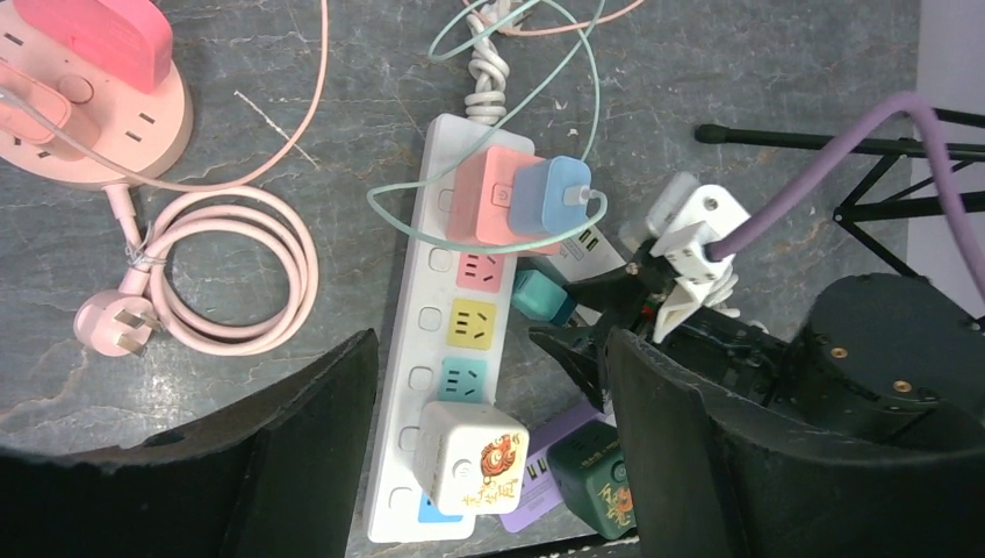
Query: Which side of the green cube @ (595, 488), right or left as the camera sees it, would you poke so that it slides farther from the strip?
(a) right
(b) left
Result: b
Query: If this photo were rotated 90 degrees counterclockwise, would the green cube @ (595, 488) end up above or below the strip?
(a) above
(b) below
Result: a
